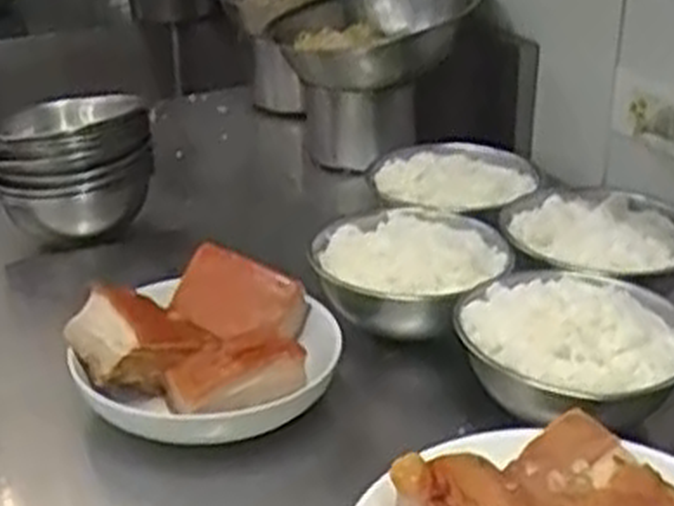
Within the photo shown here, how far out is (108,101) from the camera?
1.097 metres

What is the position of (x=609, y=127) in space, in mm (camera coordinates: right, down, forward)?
(290, -134, 1125)

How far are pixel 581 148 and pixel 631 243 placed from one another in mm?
318

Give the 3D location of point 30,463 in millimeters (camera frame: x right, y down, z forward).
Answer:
(-229, 158, 768)

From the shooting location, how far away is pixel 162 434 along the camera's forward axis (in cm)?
72.0

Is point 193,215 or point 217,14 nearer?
point 193,215

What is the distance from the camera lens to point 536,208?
0.942 meters

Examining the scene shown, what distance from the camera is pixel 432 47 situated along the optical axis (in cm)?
119.1

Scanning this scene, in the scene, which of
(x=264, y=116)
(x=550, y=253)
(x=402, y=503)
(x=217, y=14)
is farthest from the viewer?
(x=217, y=14)

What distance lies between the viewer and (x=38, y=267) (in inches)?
41.61

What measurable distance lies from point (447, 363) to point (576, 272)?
4.90 inches

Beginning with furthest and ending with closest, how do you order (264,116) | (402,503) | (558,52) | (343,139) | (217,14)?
(217,14), (264,116), (343,139), (558,52), (402,503)

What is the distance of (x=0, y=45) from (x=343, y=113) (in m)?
0.794

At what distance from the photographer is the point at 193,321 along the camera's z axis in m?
0.811

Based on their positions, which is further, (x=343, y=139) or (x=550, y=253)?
(x=343, y=139)

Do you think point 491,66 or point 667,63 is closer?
point 667,63

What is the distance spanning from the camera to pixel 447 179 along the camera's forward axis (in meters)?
0.999

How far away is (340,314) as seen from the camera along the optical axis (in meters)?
0.880

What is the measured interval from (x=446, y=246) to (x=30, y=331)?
361 mm

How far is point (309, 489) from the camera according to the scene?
0.727m

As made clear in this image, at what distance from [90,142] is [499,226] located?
0.406m

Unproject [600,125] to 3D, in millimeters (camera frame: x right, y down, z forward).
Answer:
(283, -137, 1135)

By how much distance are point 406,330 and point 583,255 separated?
0.512 ft
